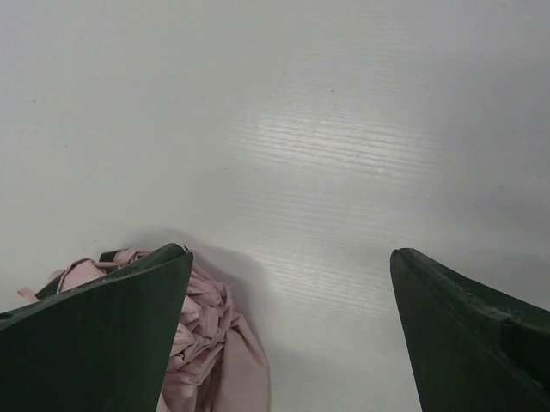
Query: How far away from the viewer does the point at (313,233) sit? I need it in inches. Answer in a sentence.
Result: I'd say 12.2 inches.
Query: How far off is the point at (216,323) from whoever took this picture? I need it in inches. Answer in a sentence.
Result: I'd say 12.2 inches.
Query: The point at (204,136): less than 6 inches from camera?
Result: No
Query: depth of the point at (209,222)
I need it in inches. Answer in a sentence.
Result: It's 13.7 inches away.
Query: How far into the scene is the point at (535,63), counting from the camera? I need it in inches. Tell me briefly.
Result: 9.5 inches.
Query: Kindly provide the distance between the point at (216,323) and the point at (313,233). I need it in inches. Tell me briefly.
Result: Close to 4.3 inches.
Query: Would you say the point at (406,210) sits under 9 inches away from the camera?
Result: No
